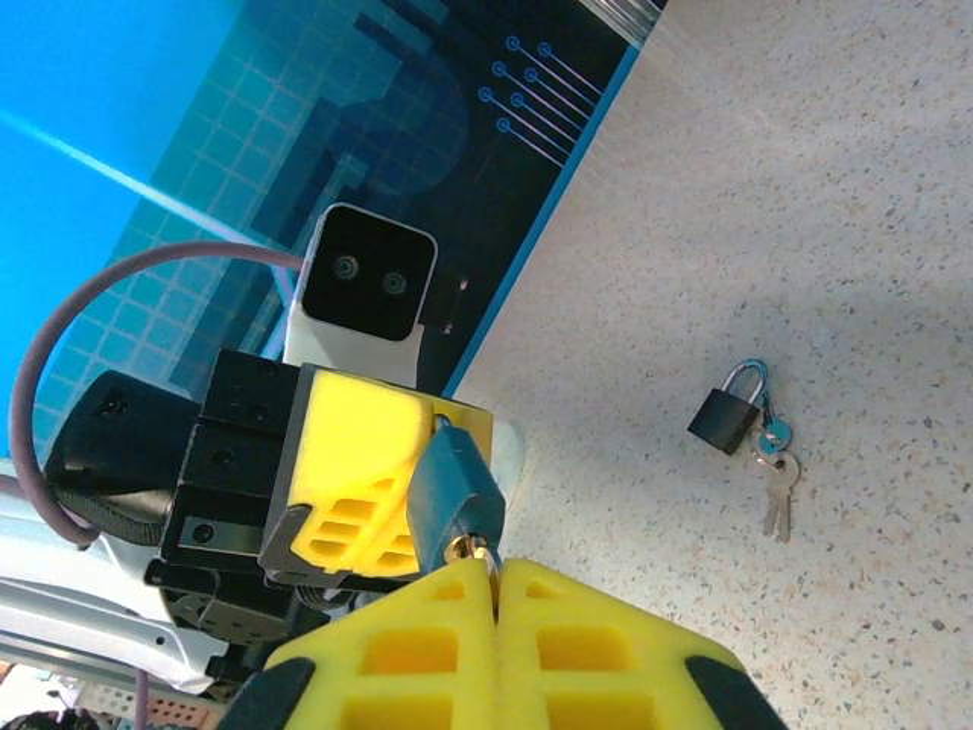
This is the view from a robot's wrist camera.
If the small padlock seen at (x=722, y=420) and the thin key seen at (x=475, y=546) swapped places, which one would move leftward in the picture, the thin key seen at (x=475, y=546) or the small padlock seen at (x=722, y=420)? The small padlock.
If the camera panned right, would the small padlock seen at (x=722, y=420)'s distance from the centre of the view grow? No.
